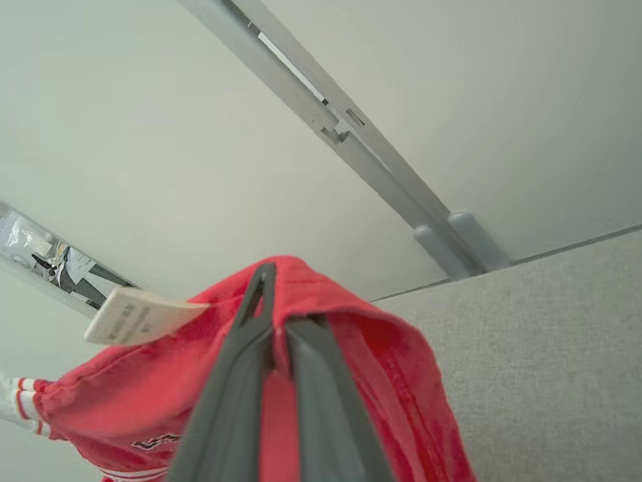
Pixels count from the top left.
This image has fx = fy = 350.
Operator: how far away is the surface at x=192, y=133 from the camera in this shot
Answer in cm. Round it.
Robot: 65 cm from the camera.
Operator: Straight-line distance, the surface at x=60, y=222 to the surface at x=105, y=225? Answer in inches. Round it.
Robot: Estimated: 8 in.
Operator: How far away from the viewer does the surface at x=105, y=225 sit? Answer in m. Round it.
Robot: The camera is 0.95 m from the surface at x=105, y=225.
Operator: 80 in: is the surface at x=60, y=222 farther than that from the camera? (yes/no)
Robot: no
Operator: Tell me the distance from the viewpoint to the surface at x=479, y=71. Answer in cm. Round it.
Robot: It's roughly 47 cm from the lens.
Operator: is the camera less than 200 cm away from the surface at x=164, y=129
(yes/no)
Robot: yes
